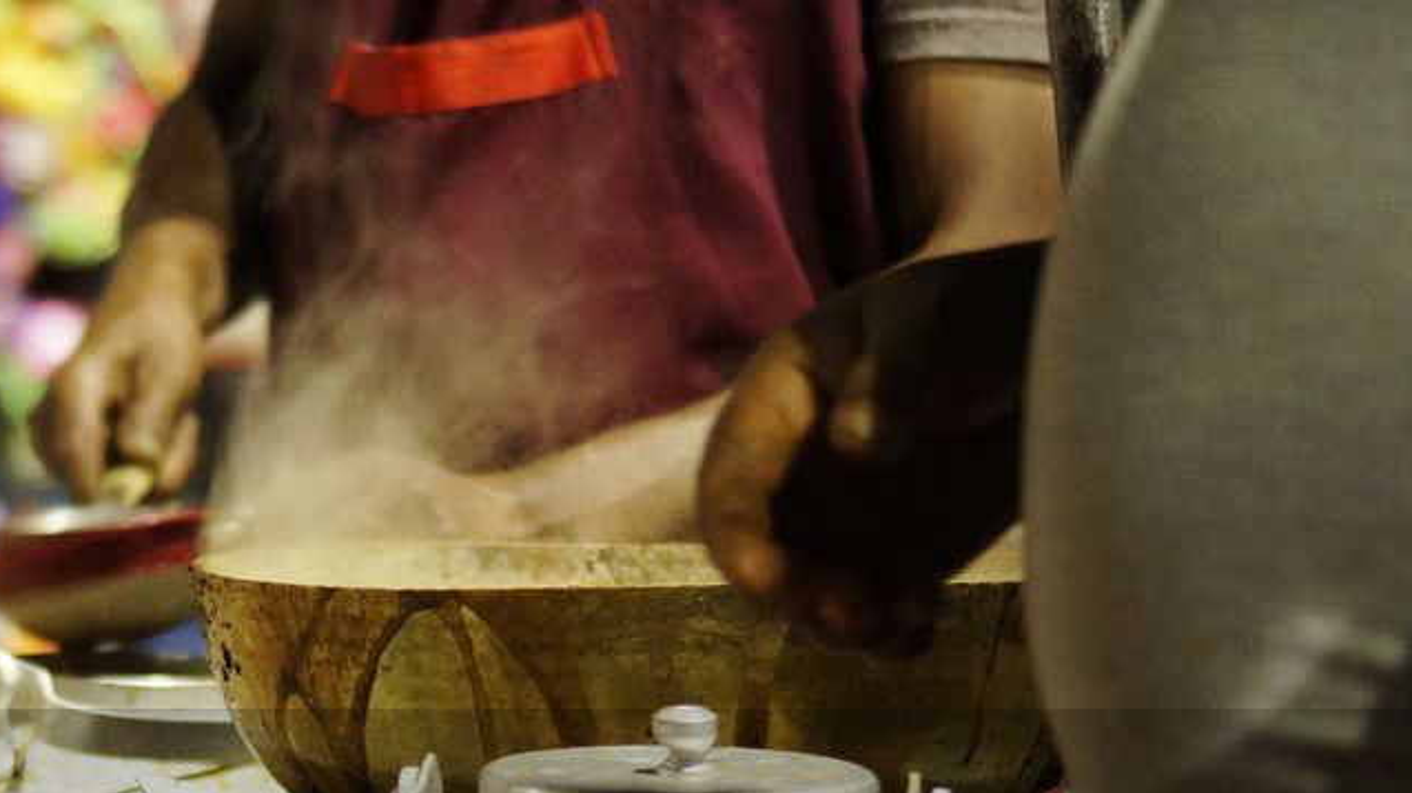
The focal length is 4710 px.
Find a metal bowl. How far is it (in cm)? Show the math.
Location: (590, 670)
Opposite edges: (207, 645), (1031, 696)
Span in pixels = √((1031 − 207)² + (696 − 645)²) = 826 px
Physical span ≈ 30.8 cm
Depth = focal length × physical span / span in pixels = 4710 × 30.8 / 826 = 175.6 cm
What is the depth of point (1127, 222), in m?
1.378
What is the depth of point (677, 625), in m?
1.729
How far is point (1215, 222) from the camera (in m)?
1.365
